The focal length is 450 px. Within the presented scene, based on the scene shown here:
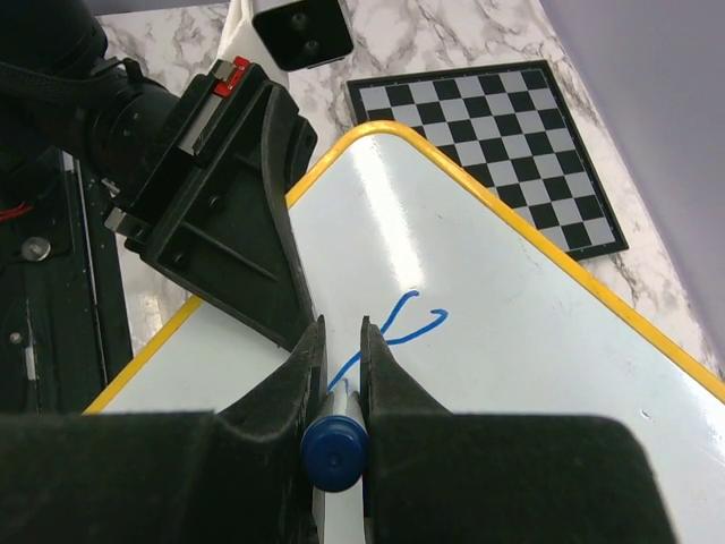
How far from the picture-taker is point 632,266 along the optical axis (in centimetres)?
61.1

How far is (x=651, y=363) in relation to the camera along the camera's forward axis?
18.9 cm

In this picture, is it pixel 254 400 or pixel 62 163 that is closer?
pixel 254 400

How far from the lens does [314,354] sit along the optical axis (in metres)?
0.118

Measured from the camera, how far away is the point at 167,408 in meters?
0.204

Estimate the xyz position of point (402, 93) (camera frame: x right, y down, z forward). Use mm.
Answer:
(52, -253, 620)

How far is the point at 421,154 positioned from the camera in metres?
0.211

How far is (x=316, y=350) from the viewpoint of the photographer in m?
0.121

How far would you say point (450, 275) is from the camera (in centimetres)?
20.1

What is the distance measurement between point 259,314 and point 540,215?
1.622 ft

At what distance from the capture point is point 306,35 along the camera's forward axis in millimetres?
216

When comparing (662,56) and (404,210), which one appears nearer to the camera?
(404,210)

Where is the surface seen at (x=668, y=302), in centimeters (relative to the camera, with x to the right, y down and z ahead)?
(41.5, 3.8, 60.2)

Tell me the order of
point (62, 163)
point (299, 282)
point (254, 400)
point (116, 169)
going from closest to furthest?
point (254, 400) < point (299, 282) < point (116, 169) < point (62, 163)

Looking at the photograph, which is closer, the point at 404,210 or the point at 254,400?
the point at 254,400

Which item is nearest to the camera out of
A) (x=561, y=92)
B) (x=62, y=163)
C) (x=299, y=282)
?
(x=299, y=282)

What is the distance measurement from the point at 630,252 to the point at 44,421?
0.707 metres

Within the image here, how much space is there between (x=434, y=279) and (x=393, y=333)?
0.031 m

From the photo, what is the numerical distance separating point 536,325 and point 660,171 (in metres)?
0.569

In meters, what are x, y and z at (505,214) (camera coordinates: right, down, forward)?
(0.065, -0.027, 0.204)

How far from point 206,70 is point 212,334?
532 mm

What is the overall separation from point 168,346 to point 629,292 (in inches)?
23.43

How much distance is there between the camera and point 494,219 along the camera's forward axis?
8.05 inches
